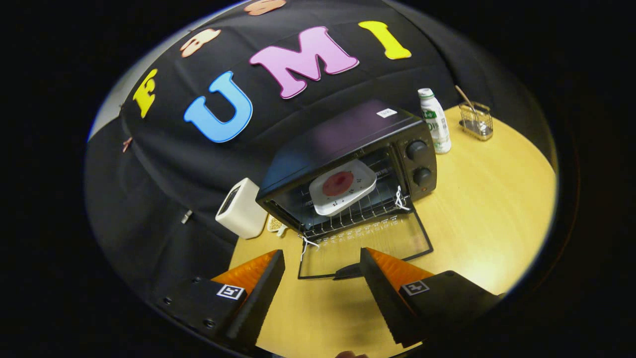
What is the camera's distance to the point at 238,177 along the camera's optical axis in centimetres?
75.7

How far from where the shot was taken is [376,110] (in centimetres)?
29.3

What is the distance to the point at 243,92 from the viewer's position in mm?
506

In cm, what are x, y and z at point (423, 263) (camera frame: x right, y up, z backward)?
(17.8, -15.7, -21.4)

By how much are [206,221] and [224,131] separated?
65.4 cm

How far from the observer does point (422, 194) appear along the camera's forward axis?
29.7 centimetres

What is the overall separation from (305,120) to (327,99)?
0.133 meters

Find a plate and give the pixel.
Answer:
(365, 181)

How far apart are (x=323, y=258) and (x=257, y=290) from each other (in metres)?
0.296

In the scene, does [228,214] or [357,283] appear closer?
[357,283]

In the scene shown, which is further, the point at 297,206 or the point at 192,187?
the point at 192,187

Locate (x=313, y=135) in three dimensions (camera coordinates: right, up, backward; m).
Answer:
(-0.021, 0.135, -0.372)

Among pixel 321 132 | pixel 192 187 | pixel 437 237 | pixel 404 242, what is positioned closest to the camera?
pixel 437 237

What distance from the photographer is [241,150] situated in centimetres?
67.1

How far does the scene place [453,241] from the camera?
0.202 m

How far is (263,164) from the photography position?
73.3 centimetres

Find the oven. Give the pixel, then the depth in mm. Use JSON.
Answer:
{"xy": [348, 159], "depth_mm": 235}

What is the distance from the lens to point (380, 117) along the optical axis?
261 mm

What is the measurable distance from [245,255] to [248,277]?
55.8cm
